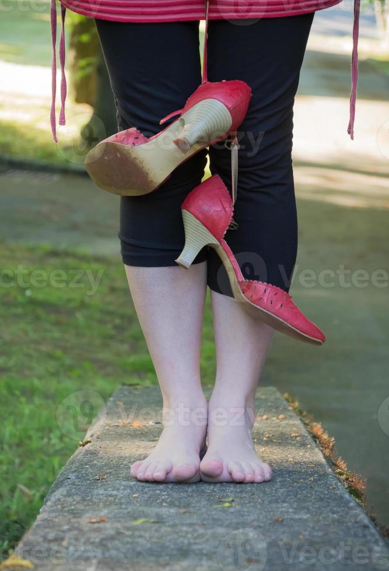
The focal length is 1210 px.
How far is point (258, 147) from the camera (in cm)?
156.8
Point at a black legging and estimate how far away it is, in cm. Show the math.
Location: (261, 136)
Edges: (196, 22), (231, 295)
Apparent size = √((231 - 196)² + (295 - 22)²) = 275 px
Physical size ≈ 35.7 cm
Distance = focal length · physical size / apparent size = 1210 · 35.7 / 275 = 157.1 cm
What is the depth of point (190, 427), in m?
1.61
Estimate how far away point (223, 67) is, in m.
1.56
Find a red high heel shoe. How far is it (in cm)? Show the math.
Location: (251, 292)
Edges: (187, 196), (313, 344)
Apparent size = √((313 - 187)² + (344 - 196)²) = 194 px
Physical size ≈ 24.9 cm
Distance = focal length · physical size / apparent size = 1210 · 24.9 / 194 = 155.3 cm
